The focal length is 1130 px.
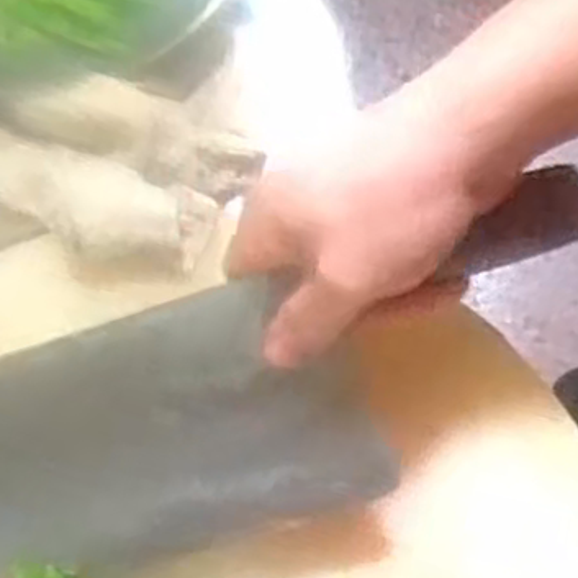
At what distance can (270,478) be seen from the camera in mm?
474

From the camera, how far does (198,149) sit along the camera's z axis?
21.90 inches

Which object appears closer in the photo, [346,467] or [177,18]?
[346,467]

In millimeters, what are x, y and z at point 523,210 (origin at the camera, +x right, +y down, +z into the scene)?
(91, -31, 433)

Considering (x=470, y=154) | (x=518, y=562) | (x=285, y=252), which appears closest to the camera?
(x=470, y=154)

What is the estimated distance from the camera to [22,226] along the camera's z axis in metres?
0.569

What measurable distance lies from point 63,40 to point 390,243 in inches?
10.38

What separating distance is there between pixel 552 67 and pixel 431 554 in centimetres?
23.4

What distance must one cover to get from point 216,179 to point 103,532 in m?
0.178

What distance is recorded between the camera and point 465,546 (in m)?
0.500

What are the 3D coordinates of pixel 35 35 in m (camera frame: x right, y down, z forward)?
(-0.130, -0.131, 0.589)

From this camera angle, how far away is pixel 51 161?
55.7 cm

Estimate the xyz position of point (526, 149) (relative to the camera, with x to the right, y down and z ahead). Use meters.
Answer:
(0.085, -0.050, 0.396)

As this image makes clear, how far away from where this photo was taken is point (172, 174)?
1.823ft

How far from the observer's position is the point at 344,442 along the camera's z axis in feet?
1.531

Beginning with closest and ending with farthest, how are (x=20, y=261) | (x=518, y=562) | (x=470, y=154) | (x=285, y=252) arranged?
(x=470, y=154) → (x=285, y=252) → (x=518, y=562) → (x=20, y=261)

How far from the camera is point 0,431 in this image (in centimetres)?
48.6

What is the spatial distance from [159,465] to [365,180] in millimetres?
159

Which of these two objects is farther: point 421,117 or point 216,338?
point 216,338

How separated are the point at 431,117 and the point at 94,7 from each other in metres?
0.264

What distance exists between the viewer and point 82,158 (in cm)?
55.3

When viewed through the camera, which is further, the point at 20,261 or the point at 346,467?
the point at 20,261

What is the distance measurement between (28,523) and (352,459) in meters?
0.142
